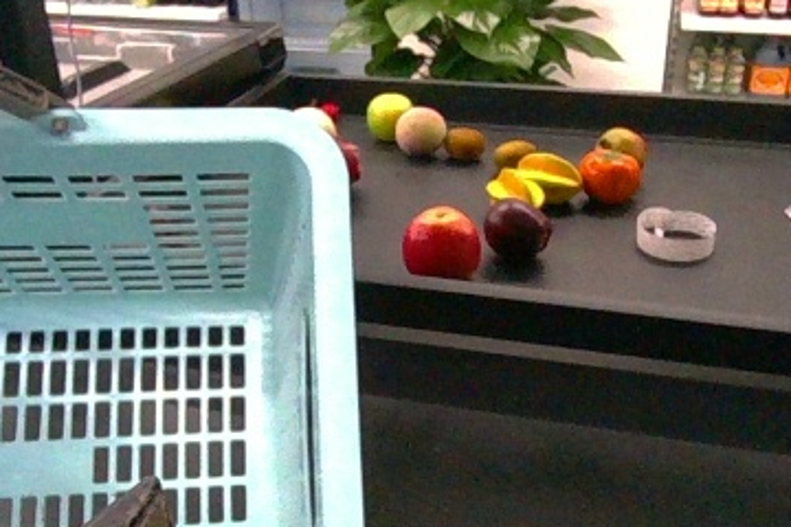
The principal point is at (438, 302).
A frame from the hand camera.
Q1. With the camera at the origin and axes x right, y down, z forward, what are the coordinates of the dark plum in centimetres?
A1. [10.1, -9.5, 109.2]

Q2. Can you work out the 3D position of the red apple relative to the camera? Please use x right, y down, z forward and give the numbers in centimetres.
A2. [0.5, -7.4, 103.6]

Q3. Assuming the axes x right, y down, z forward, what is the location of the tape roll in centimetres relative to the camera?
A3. [31.3, -9.3, 114.3]

